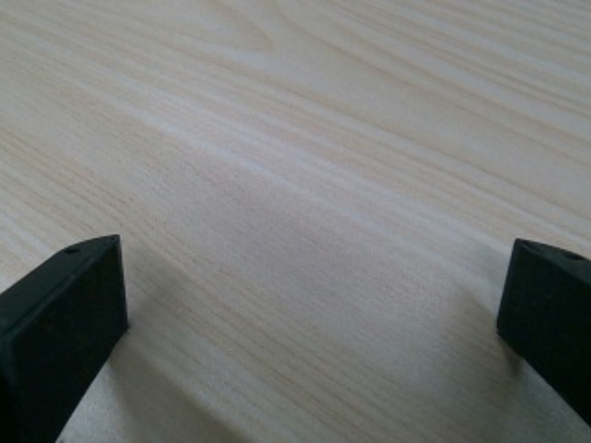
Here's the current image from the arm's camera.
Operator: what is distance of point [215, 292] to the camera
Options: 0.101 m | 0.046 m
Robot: 0.101 m
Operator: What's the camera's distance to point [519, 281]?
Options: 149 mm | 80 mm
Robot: 80 mm
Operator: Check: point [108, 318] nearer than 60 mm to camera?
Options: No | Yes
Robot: No
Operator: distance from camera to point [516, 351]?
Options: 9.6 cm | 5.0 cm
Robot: 9.6 cm
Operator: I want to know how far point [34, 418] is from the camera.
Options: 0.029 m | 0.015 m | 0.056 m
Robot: 0.056 m
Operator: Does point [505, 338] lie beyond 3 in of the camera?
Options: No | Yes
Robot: Yes
